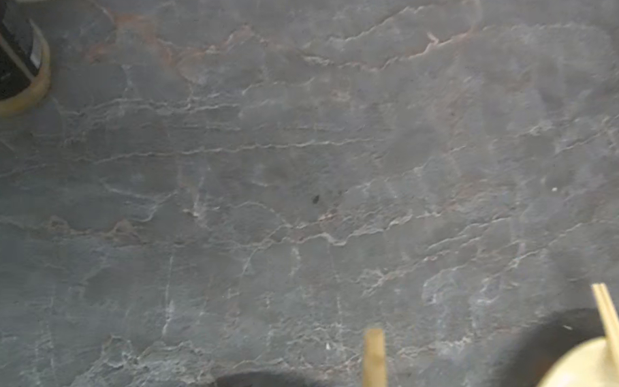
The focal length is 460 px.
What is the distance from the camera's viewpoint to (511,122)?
9.70 inches

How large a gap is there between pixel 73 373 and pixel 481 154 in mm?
205

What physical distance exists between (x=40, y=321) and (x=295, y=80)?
0.14 m

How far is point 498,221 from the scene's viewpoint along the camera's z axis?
23.6cm

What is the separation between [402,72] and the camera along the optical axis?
0.769 feet

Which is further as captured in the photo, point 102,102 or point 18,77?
point 102,102

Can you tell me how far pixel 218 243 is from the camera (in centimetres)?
20.3

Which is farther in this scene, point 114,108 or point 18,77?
point 114,108

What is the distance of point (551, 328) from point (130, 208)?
8.47 inches

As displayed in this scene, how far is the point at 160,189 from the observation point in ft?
0.66

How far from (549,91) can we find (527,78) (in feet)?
0.06

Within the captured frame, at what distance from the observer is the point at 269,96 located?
0.711ft

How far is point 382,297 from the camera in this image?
0.22 metres

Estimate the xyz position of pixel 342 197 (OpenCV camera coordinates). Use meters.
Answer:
(0.017, 0.001, 0.218)

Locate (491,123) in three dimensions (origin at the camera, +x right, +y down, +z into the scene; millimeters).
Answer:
(103, -37, 243)

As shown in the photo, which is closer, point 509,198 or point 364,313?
point 364,313

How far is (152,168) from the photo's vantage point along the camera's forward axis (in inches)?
7.91

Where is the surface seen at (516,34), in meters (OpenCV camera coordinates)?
(0.124, -0.089, 0.256)

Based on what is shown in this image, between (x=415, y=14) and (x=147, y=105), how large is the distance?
143 mm

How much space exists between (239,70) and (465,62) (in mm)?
124

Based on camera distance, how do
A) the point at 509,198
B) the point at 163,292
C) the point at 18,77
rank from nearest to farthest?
the point at 18,77, the point at 163,292, the point at 509,198

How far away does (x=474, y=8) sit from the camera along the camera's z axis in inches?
9.88

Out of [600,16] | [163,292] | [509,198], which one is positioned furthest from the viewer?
[600,16]
